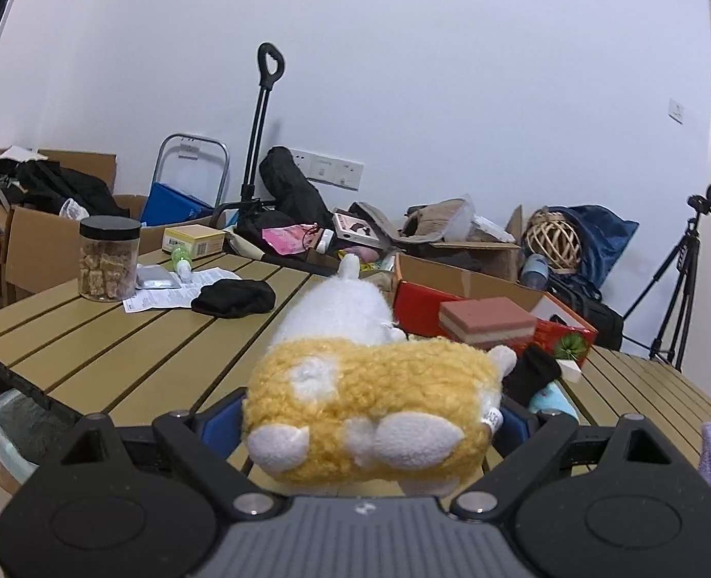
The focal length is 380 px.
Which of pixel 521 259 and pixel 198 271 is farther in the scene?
pixel 521 259

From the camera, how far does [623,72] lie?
1025mm

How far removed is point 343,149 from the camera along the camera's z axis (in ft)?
3.947

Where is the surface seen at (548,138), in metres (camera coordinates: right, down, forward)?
(0.663, -0.525, 1.127)

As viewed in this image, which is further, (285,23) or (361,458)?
(285,23)

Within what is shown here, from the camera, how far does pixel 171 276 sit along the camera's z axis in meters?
0.514

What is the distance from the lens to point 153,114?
1201 mm

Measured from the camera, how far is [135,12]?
1.080 metres

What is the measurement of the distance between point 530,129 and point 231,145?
102.9 centimetres

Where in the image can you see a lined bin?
(11, 426)

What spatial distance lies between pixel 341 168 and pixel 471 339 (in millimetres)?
955

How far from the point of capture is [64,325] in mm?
318

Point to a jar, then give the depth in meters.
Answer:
(108,257), 0.387 meters

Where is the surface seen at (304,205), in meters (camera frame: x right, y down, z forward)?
(-0.151, -0.246, 1.104)

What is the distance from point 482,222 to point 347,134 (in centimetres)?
56.1

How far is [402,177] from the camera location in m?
1.210

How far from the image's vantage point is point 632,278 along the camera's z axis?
1208mm

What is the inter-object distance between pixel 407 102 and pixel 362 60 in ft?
0.708

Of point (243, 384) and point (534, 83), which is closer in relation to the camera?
point (243, 384)
